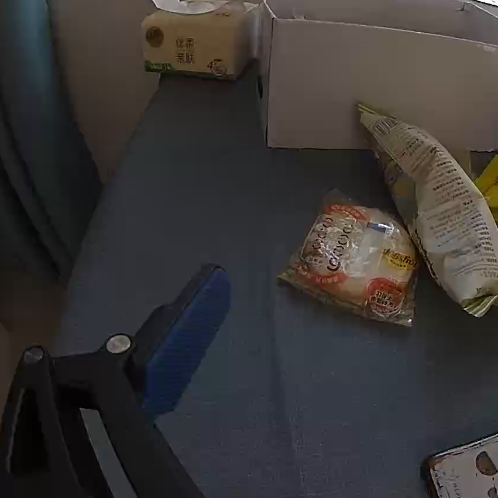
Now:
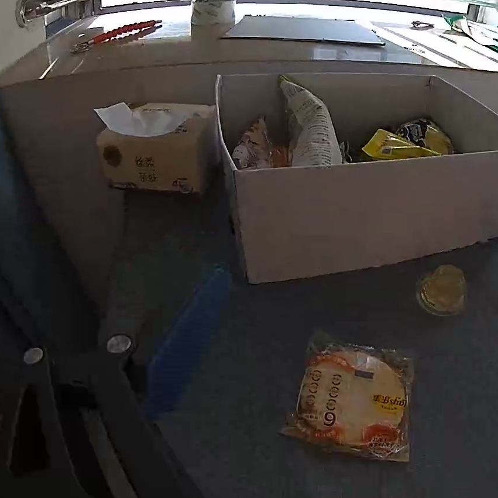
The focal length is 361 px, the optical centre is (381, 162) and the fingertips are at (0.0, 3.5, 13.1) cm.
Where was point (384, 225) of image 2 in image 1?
[408, 100]
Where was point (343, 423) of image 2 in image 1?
[348, 271]
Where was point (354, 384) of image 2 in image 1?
[364, 235]
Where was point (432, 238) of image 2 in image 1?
[452, 131]
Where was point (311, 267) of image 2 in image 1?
[332, 136]
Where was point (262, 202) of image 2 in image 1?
[295, 50]
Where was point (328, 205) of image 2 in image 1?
[357, 65]
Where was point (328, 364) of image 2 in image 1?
[340, 214]
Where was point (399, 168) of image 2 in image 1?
[427, 39]
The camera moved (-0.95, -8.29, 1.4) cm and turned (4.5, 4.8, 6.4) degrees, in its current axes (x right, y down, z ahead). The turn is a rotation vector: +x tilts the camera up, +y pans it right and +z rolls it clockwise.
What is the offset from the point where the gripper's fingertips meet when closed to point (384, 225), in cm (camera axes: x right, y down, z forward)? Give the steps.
Same point in image 1: (408, 100)
Lens distortion: small
With the camera's turn undone = (408, 100) rotated by (-4.5, -4.8, -6.4) degrees = (372, 128)
Disparity in y = 128 - 225 = -97 px
Pixels from centre = 128 - 162 = -34 px
Depth = (focal length * move down - pixels from centre * move ahead) / disparity = (361 * (-8.29) - (-34) * 1.4) / (-97) = (-2992.69 - (-47.6)) / (-97) = -2945.09 / (-97) = 30.4 cm
Right of the camera = (x - centre x) * depth / focal length = (384 - 381) * 30.4 / 361 = 0.3 cm
Down from the camera = (y - centre y) * depth / focal length = (225 - 162) * 30.4 / 361 = 5.3 cm
From the fingertips = (right, down, depth) - fingertips = (0.3, 5.3, 30.4) - (0.0, 3.5, 13.1) = (0.3, 1.8, 17.3) cm
If I closed now, would that point be between the fingertips? no
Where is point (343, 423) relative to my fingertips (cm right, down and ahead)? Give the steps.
Same point in image 1: (348, 271)
Lens distortion: too large to triangulate
Estimated depth: about 18.6 cm
Right of the camera: about -2.4 cm
Down from the camera: about 16.8 cm
From the fingertips = (right, down, depth) - fingertips = (-2.4, 16.8, 18.6) - (0.0, 3.5, 13.1) = (-2.4, 13.3, 5.5) cm
If I closed now, would that point be between the fingertips? no
